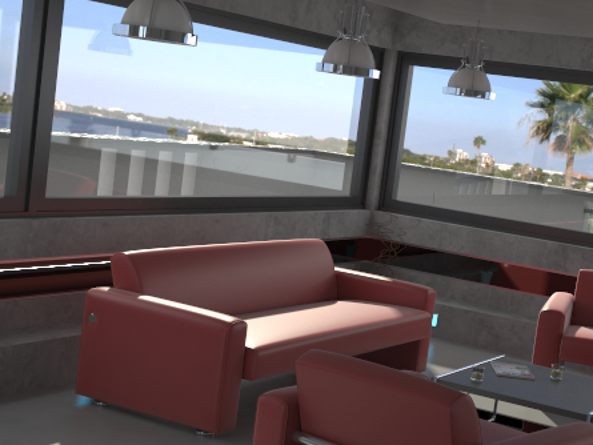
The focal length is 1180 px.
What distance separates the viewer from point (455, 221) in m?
10.6

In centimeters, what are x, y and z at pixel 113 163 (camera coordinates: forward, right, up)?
(812, -122, 40)

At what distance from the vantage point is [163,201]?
8533 mm

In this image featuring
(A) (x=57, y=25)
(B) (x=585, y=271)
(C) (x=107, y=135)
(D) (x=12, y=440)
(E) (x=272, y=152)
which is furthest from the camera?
(E) (x=272, y=152)

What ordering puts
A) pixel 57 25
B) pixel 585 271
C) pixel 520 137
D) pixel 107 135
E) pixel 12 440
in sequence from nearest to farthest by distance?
pixel 12 440
pixel 57 25
pixel 107 135
pixel 585 271
pixel 520 137

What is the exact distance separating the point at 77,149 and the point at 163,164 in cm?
88

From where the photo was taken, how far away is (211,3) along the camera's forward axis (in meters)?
8.48

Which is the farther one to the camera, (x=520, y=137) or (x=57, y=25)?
(x=520, y=137)

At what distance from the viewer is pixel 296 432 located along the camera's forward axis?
16.2 ft

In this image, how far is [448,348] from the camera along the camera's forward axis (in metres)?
9.81

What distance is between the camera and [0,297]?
23.8 ft

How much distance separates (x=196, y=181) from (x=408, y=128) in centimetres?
277

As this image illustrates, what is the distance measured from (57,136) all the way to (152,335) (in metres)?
1.67

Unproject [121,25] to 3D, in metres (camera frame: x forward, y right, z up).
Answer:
(5.48, -0.78, 0.89)

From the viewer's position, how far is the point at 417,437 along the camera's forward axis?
4514mm

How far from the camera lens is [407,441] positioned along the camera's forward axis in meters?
4.56

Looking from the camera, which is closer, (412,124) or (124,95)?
(124,95)

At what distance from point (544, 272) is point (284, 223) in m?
2.30

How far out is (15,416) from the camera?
658cm

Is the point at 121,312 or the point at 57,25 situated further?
the point at 57,25

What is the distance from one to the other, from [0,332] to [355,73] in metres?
2.60

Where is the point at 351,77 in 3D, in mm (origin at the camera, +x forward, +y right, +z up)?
(10574, 491, 1290)

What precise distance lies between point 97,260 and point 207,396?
69.9 inches
